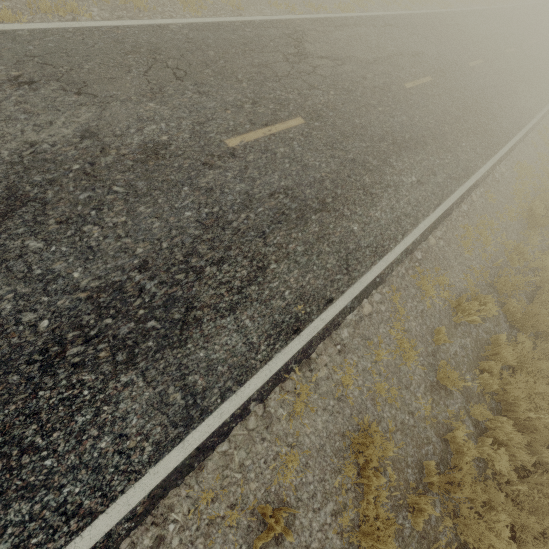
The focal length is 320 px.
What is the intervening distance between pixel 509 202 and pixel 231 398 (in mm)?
10445

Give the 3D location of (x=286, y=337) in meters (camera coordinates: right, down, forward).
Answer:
(0.19, 0.95, 4.91)

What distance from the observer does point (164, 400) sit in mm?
3953

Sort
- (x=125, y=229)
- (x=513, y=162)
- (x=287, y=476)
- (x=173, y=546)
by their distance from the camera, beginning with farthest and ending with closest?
(x=513, y=162) > (x=125, y=229) > (x=287, y=476) > (x=173, y=546)

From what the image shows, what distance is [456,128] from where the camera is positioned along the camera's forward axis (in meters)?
10.1

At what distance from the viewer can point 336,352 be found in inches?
208

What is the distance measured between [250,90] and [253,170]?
7.75ft

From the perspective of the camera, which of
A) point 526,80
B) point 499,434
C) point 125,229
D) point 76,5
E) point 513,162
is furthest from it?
point 526,80

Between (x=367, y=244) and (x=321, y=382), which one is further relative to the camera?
(x=367, y=244)

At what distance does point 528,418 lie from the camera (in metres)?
6.20

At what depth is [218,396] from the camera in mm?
4211

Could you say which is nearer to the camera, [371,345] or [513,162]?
[371,345]

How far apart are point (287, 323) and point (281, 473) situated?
198 cm

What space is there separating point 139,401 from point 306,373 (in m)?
2.34

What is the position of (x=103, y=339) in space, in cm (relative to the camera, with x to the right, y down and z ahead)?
(-205, 77, 395)

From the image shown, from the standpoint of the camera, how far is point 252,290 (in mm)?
4976

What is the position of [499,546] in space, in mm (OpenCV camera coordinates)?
(3061, 3683, 4390)

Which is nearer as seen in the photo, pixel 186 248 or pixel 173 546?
pixel 173 546

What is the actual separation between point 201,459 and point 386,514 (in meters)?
2.45

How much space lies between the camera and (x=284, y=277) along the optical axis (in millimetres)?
5295

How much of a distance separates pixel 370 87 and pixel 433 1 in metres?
12.3

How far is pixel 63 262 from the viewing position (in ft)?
13.5

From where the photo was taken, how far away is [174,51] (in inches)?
264
